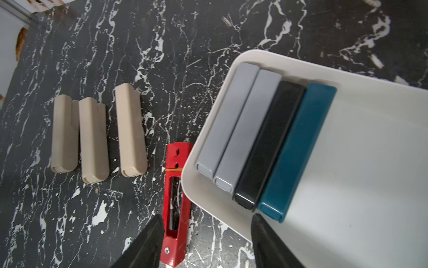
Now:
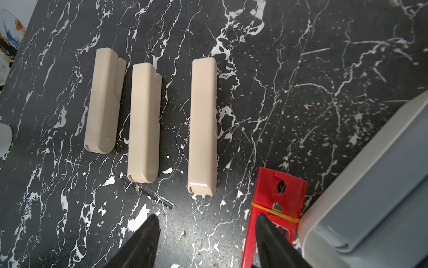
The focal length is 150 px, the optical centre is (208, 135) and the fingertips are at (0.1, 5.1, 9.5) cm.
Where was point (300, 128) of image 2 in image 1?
[192, 113]
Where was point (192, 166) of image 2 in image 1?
[123, 157]
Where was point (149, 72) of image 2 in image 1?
[90, 102]
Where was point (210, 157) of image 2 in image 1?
[133, 146]
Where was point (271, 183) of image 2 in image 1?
[173, 151]
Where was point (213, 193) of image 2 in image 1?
[143, 173]
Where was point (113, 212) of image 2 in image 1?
[81, 215]
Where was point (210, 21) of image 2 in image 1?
[132, 59]
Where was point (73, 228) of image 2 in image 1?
[51, 241]
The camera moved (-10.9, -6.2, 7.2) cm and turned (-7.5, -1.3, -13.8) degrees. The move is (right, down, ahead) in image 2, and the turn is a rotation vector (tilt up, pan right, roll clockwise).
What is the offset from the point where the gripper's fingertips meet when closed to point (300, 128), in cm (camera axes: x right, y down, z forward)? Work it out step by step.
Match in image 1: (192, 113)
Lens distortion: small
Corrected for the turn = (192, 113) rotated by (7.5, 1.3, 13.8) degrees = (203, 90)
Shift in x = 203 − 300 = -97 px
Pixels from centre = 203 − 208 = -5 px
Depth = (focal length × move right − pixels from centre × move ahead) ÷ shift = (150 × (-10.9) − (-5) × 7.2) ÷ (-97) = (-1635 − (-36)) ÷ (-97) = -1599 ÷ (-97) = 16.5 cm
Right of the camera ≈ 10.1 cm
Down from the camera ≈ -0.6 cm
From the fingertips = (right, down, depth) − fingertips = (10.1, -0.6, 16.5) − (0.1, 5.1, 9.5) = (10.0, -5.7, 7.0) cm
Is that point where the fingertips would close? no
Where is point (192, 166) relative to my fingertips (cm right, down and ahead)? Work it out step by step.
Match in image 1: (123, 157)
Lens distortion: small
Corrected for the turn = (123, 157) rotated by (7.5, 1.3, 13.8) degrees = (127, 117)
Shift in x = 127 − 192 = -65 px
Pixels from centre = 127 − 208 = -81 px
Depth = (focal length × move right − pixels from centre × move ahead) ÷ shift = (150 × (-10.9) − (-81) × 7.2) ÷ (-65) = (-1635 − (-583.2)) ÷ (-65) = -1051.8 ÷ (-65) = 16.2 cm
Right of the camera ≈ -1.7 cm
Down from the camera ≈ 3.2 cm
From the fingertips = (right, down, depth) − fingertips = (-1.7, 3.2, 16.2) − (0.1, 5.1, 9.5) = (-1.8, -1.9, 6.7) cm
Is that point where the fingertips would close? no
